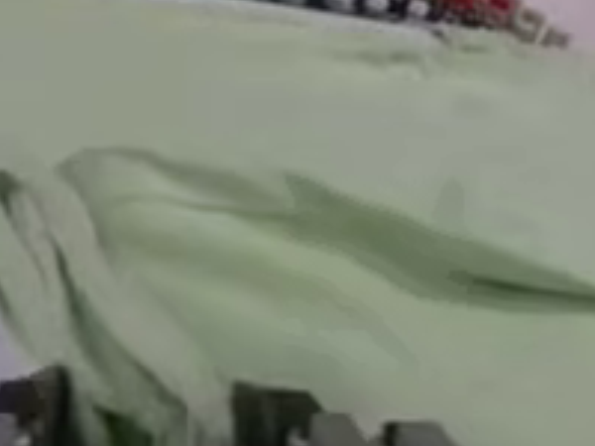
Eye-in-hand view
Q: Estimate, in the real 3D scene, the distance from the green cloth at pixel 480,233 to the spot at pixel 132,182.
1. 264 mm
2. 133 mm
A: 2. 133 mm
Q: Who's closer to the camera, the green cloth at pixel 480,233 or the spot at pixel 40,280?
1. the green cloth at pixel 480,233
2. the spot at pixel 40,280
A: 2. the spot at pixel 40,280
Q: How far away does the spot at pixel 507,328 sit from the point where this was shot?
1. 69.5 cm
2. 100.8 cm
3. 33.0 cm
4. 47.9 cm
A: 3. 33.0 cm
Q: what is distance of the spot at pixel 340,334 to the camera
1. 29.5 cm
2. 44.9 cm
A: 1. 29.5 cm
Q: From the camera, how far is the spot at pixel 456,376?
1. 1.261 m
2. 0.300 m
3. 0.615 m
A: 2. 0.300 m
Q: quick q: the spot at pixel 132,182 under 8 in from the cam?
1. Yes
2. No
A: 2. No
